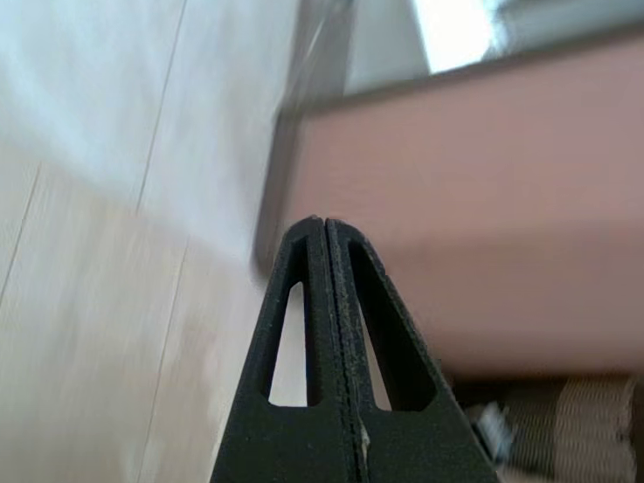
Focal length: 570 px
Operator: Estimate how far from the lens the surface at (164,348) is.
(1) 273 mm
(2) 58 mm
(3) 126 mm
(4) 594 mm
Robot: (4) 594 mm
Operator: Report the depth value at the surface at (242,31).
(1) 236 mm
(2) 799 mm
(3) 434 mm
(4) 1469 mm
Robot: (2) 799 mm
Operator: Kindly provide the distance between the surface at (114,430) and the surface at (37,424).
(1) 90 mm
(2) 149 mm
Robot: (1) 90 mm
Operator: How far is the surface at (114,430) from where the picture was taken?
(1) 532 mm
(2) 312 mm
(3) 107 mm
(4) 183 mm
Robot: (1) 532 mm
